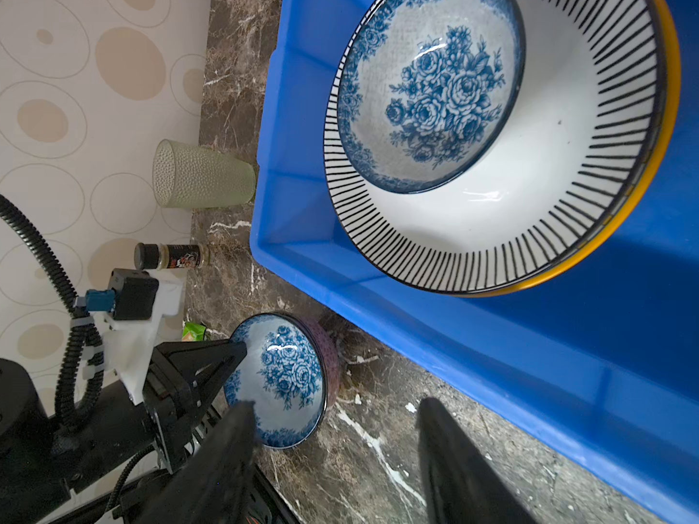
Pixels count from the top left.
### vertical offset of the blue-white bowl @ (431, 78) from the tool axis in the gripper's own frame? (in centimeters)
8 cm up

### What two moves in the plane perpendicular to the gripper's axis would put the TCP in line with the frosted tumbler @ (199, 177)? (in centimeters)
16 cm to the left and 4 cm down

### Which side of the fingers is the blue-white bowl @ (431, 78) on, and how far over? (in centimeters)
7 cm to the right

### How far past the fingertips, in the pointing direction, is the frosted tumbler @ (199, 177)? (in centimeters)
32 cm

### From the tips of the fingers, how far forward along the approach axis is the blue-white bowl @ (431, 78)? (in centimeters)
18 cm

